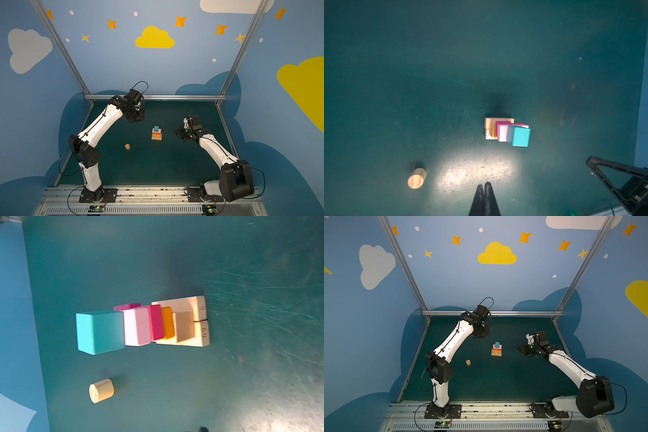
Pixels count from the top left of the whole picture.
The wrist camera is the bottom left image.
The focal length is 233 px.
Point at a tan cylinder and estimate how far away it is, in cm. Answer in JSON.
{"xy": [101, 391], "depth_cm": 38.6}
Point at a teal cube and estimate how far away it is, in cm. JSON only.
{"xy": [100, 332], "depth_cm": 18.8}
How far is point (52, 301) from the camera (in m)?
0.57
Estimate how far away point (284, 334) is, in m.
0.20
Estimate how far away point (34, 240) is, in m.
0.62
